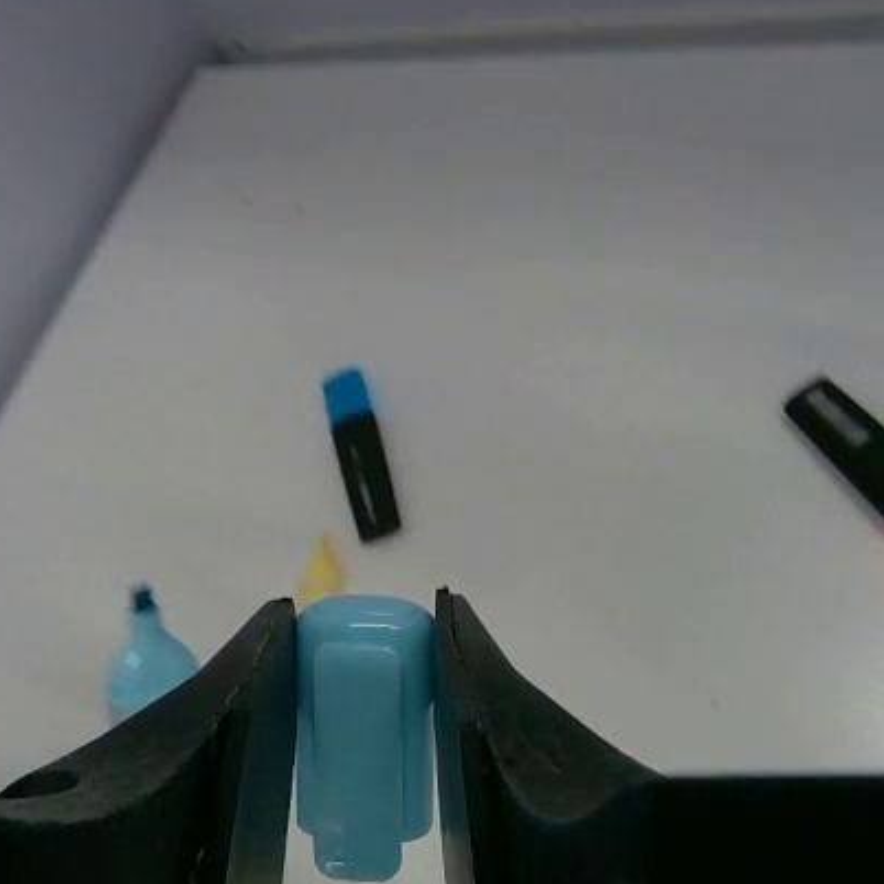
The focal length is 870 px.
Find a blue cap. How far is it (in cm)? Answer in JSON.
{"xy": [346, 392], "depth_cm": 48.8}
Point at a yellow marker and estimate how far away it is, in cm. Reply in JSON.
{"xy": [322, 579], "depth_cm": 45.2}
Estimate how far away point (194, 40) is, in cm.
71.8
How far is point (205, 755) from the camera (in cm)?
8.3
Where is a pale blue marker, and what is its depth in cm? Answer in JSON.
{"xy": [361, 645], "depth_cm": 13.4}
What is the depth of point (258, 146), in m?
0.637
